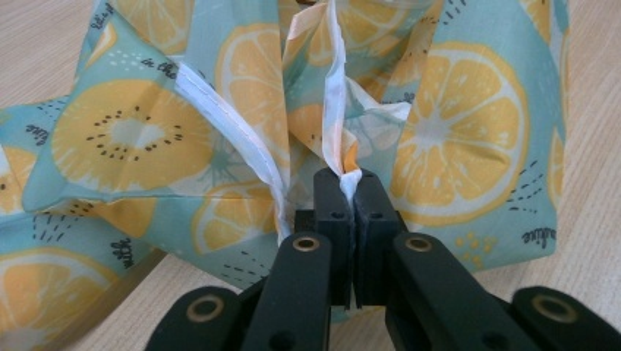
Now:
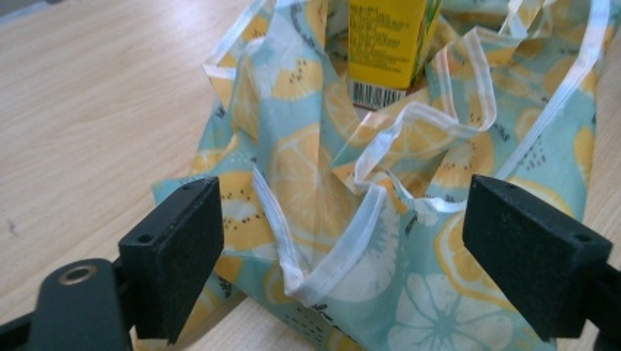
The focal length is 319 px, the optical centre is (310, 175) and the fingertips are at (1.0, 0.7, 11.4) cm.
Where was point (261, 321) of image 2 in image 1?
[180, 289]
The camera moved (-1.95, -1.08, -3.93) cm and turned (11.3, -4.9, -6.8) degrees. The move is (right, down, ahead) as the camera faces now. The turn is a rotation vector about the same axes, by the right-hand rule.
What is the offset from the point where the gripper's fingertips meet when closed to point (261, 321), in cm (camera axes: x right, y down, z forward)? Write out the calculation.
Same point in image 1: (180, 289)
Lens distortion: small
With the camera's turn undone = (180, 289) rotated by (-11.3, 4.9, 6.8) degrees = (184, 344)
Shift in x = 184 - 261 = -77 px
Pixels from centre = 184 - 310 = -126 px
Depth = (focal length * move right - pixels from centre * move ahead) / shift = (319 * (-1.95) - (-126) * (-3.93)) / (-77) = (-622.05 - 495.18) / (-77) = -1117.23 / (-77) = 14.5 cm
Right of the camera = (x - centre x) * depth / focal length = (261 - 310) * 14.5 / 319 = -2.2 cm
Down from the camera = (y - centre y) * depth / focal length = (321 - 175) * 14.5 / 319 = 6.6 cm
From the fingertips = (right, down, depth) - fingertips = (-2.2, 6.6, 14.5) - (1.0, 0.7, 11.4) = (-3.2, 5.9, 3.1) cm
If I closed now, would that point be between the fingertips? no
